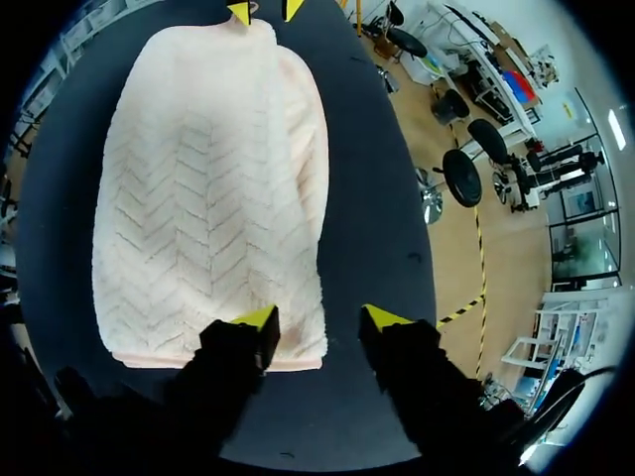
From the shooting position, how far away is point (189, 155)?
0.14 m

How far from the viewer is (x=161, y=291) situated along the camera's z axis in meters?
0.12

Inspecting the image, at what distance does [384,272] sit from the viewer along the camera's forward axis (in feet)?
0.61

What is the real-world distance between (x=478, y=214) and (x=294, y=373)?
168.4 cm

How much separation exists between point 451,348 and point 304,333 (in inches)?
57.44

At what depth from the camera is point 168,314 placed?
11.8 cm

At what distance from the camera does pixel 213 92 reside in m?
0.15

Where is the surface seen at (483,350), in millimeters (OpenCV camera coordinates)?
(1338, 946, 1151)

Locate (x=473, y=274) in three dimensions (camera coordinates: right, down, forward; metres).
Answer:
(1.061, 0.263, 1.172)

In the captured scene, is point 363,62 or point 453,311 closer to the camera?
point 363,62

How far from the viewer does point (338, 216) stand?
0.18 m

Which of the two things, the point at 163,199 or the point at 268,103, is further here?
the point at 268,103

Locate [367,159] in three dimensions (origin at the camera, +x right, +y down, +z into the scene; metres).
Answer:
(0.045, -0.078, 0.196)

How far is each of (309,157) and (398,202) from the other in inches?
3.90

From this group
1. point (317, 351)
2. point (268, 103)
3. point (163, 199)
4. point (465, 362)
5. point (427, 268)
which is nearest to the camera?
point (317, 351)

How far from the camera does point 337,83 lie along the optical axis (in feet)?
0.66

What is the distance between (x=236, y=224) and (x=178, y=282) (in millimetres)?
64

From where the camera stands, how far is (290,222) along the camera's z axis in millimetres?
157

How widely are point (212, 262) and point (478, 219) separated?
1701 mm

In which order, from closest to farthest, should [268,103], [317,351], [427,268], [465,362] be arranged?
1. [317,351]
2. [268,103]
3. [427,268]
4. [465,362]

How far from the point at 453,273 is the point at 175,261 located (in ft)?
4.50

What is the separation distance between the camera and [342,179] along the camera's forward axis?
0.18 meters
